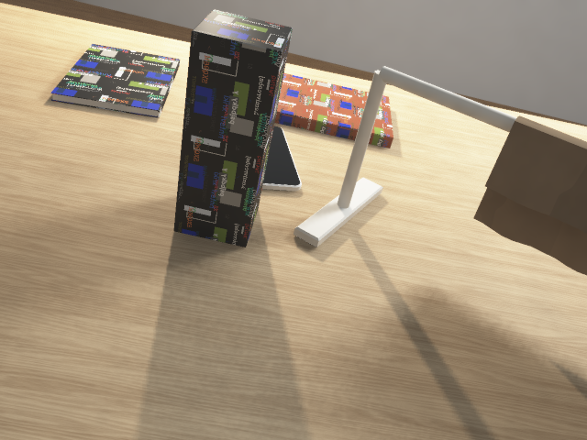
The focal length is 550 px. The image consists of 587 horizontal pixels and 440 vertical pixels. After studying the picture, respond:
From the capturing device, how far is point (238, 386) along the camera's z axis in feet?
1.37

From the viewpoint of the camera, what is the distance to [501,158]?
0.51 meters

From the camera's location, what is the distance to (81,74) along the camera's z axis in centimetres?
78.6

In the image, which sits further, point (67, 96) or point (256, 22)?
point (67, 96)

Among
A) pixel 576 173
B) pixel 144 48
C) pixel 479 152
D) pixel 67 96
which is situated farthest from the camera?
pixel 144 48

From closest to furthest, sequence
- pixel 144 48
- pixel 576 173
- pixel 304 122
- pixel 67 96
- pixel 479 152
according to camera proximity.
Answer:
pixel 576 173 < pixel 67 96 < pixel 304 122 < pixel 479 152 < pixel 144 48

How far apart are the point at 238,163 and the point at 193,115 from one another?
59 mm

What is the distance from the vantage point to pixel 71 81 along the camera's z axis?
76.3cm

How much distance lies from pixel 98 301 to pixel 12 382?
95 mm

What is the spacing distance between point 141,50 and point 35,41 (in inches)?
6.46

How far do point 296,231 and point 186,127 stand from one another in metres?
0.16

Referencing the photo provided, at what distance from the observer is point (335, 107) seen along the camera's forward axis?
0.85 meters

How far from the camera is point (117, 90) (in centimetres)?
76.8

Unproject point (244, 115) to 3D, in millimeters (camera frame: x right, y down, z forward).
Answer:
(-42, -90, 475)

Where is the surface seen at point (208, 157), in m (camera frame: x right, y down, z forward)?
(-0.077, -0.057, 0.502)

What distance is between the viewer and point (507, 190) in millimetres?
512

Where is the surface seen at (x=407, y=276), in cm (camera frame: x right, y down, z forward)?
(11.7, 5.8, 56.8)

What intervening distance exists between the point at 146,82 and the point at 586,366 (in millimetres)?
662

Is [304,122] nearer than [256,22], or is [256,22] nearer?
[256,22]

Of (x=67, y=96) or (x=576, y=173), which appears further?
(x=67, y=96)

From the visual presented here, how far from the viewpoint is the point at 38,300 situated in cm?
44.8

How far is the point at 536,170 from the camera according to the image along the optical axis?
49.1 cm

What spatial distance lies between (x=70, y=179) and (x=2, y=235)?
0.363 ft
